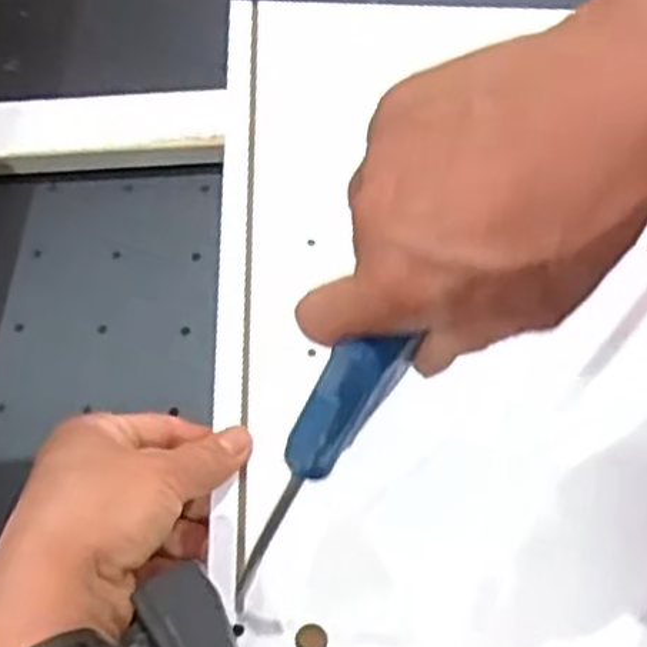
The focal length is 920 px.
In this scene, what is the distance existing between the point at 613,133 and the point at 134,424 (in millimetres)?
276

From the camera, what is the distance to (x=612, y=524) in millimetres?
454

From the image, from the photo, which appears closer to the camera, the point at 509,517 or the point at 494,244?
the point at 494,244

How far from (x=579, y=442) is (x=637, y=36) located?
26.0cm

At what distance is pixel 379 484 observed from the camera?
1.491 feet

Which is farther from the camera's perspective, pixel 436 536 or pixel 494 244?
pixel 436 536

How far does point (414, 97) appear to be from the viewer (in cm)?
30.3

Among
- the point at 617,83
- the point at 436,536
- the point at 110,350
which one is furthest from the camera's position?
the point at 110,350

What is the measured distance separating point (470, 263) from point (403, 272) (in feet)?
0.070

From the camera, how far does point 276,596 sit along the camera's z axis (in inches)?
17.16

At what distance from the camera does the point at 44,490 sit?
1.241 feet

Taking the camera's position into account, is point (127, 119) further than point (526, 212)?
Yes

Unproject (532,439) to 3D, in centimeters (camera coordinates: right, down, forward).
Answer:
(10.5, 5.8, 46.7)

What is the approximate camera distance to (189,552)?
0.455 metres

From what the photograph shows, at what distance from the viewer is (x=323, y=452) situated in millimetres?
338

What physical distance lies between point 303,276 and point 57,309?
162mm

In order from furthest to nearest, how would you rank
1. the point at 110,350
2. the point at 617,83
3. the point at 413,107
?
1. the point at 110,350
2. the point at 413,107
3. the point at 617,83

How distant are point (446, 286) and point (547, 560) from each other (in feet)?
0.711

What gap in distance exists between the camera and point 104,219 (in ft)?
1.928

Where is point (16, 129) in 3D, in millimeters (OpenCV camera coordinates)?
(-198, -126, 597)

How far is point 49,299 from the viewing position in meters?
0.566

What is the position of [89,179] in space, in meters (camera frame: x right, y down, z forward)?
(-0.152, -0.094, 0.602)

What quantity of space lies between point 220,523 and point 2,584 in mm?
121
